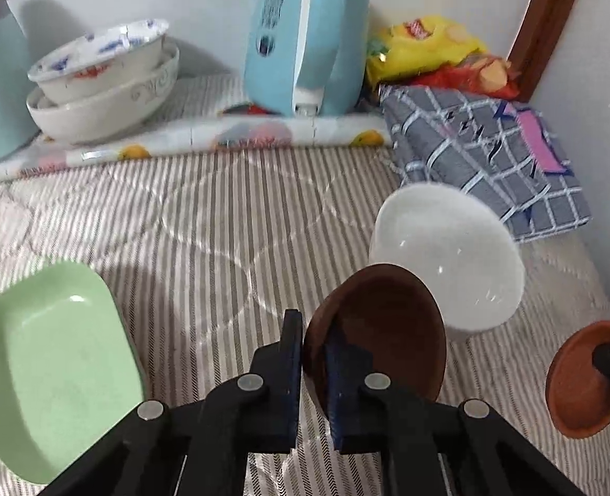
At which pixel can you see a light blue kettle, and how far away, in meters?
(310,30), 0.222 meters

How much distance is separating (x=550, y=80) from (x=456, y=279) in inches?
19.83

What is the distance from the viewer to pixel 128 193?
275 millimetres

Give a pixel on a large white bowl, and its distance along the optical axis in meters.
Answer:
(445, 251), 0.251 meters

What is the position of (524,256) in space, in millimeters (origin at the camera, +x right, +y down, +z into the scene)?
(236, 11, 289)

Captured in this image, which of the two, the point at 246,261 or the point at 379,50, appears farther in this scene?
the point at 379,50

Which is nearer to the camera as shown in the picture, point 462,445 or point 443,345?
point 462,445

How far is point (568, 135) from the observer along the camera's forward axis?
0.41 metres

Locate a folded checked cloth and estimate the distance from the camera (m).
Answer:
(482,152), 0.304 m

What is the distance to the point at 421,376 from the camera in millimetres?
128

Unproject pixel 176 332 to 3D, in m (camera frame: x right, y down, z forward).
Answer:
(-0.093, 0.061, 0.213)

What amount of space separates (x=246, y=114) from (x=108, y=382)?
300 millimetres

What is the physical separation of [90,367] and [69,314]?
4.4cm

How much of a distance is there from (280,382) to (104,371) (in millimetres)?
169

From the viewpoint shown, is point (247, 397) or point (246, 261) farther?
point (246, 261)

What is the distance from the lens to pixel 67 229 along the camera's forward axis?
0.25m

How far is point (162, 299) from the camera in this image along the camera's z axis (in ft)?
0.74

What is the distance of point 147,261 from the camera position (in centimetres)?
24.0

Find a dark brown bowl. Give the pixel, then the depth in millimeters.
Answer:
(383, 330), 135 millimeters

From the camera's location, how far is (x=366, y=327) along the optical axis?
13.4 centimetres

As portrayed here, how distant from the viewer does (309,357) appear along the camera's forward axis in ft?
0.34
